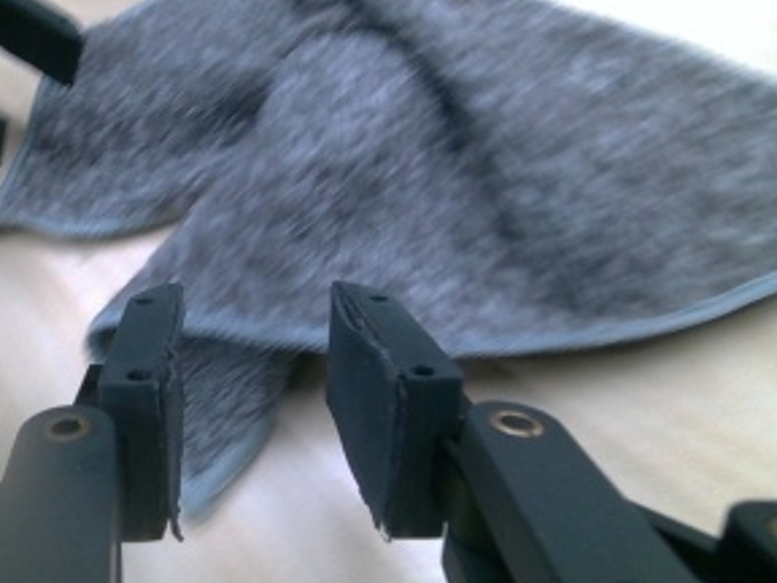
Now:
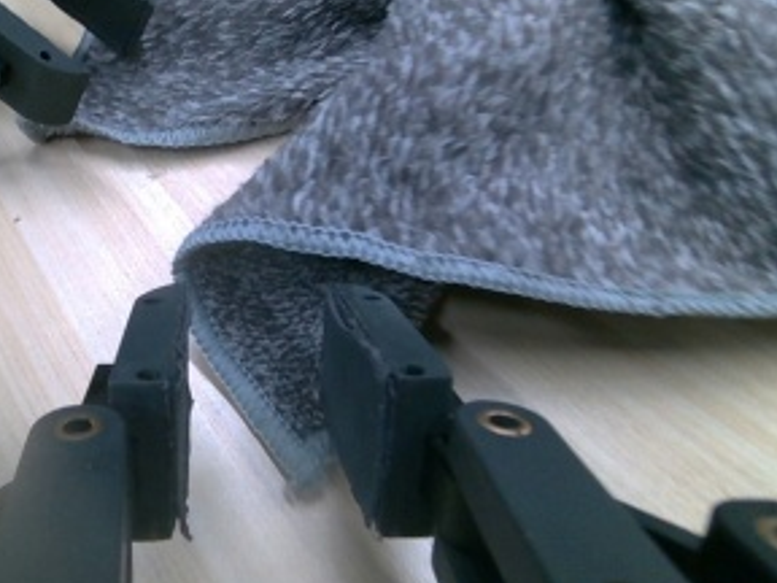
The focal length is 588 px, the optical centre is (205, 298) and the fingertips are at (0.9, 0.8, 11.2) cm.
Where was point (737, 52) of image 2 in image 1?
[526, 135]
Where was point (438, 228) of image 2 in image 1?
[288, 297]
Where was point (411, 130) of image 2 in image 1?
[262, 222]
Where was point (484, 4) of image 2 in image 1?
[332, 106]
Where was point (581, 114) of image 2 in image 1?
[415, 190]
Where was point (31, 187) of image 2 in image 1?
out of view
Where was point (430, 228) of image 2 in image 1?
[280, 298]
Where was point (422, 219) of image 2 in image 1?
[273, 291]
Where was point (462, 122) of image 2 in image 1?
[303, 212]
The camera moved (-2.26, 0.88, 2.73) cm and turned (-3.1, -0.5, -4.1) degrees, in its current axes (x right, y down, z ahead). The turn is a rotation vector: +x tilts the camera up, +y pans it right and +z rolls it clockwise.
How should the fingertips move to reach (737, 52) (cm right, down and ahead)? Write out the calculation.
Match in image 1: (526, 135)
Lens distortion: small
With the camera's turn undone = (526, 135) rotated by (3.1, 0.5, 4.1) degrees = (550, 124)
Shift in x = 550 - 737 = -187 px
Pixels from centre = 550 - 205 = 345 px
Depth = (focal length * move right - pixels from centre * move ahead) / shift = (588 * (-2.26) - 345 * 2.73) / (-187) = (-1328.88 - 941.85) / (-187) = -2270.73 / (-187) = 12.1 cm
Right of the camera: about 11.1 cm
Down from the camera: about -5.1 cm
Offset = (right, down, depth) - fingertips = (11.1, -5.1, 12.1) - (0.9, 0.8, 11.2) = (10.2, -5.9, 0.9) cm
If I closed now, would that point be between the fingertips? no
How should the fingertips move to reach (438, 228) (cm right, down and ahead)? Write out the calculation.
Match in image 1: (288, 297)
Lens distortion: small
With the camera's turn undone = (288, 297) rotated by (3.1, 0.5, 4.1) degrees = (294, 271)
Shift in x = 294 - 438 = -144 px
Pixels from centre = 294 - 205 = 89 px
Depth = (focal length * move right - pixels from centre * move ahead) / shift = (588 * (-2.26) - 89 * 2.73) / (-144) = (-1328.88 - 242.97) / (-144) = -1571.85 / (-144) = 10.9 cm
Right of the camera = (x - centre x) * depth / focal length = (438 - 205) * 10.9 / 588 = 4.3 cm
Down from the camera = (y - centre y) * depth / focal length = (228 - 298) * 10.9 / 588 = -1.3 cm
Offset = (right, down, depth) - fingertips = (4.3, -1.3, 10.9) - (0.9, 0.8, 11.2) = (3.4, -2.1, -0.3) cm
If I closed now, would that point be between the fingertips? no
